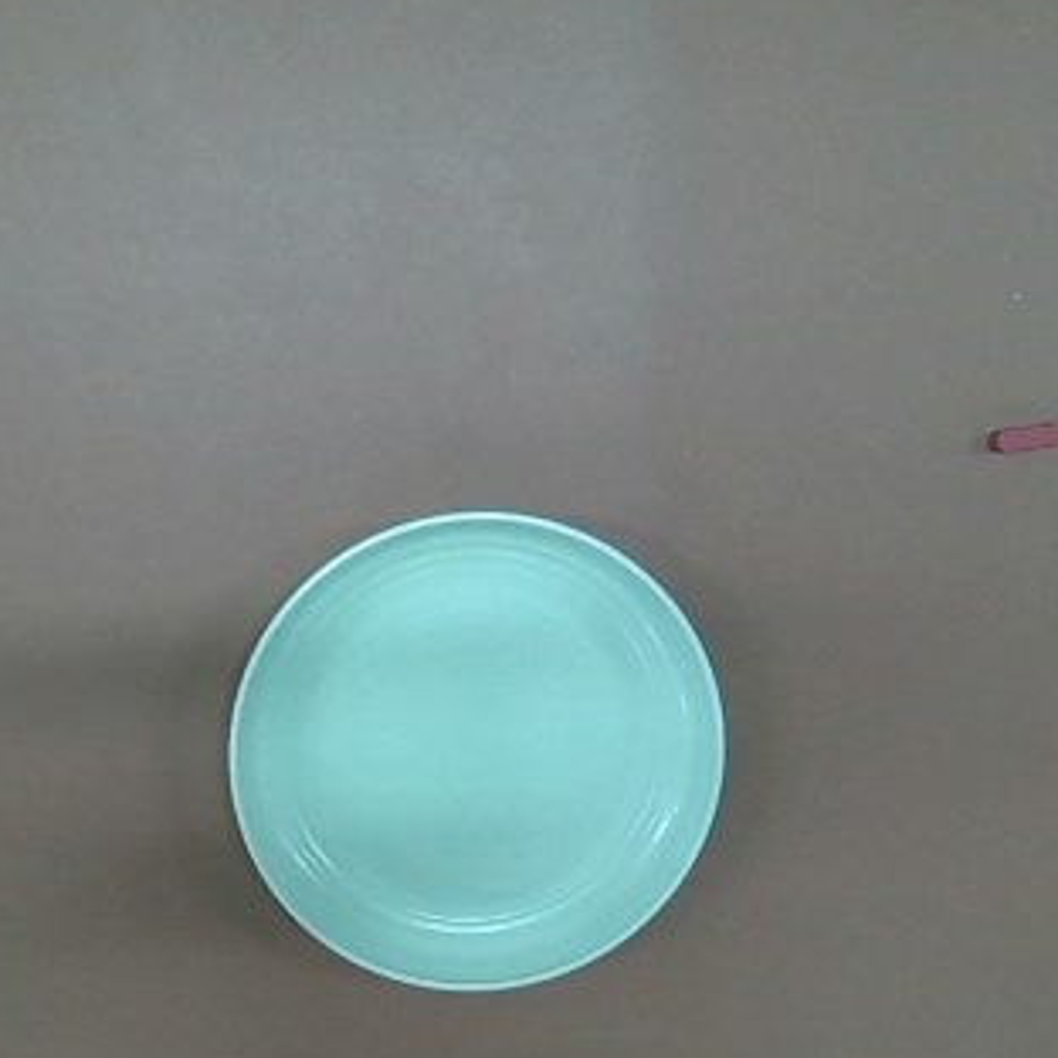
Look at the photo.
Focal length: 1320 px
<question>The pale mint-green plate width? Round it. Reply in plain English.</question>
<answer>About 20 centimeters.</answer>
